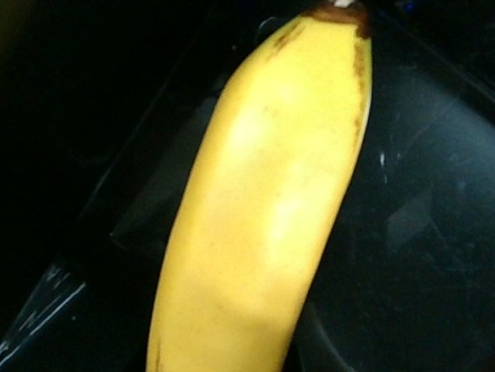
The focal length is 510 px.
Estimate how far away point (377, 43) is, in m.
0.152
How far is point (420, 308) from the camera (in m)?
0.174
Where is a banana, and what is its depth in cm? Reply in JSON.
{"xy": [282, 142], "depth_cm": 11.6}
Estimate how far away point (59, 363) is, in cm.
21.5
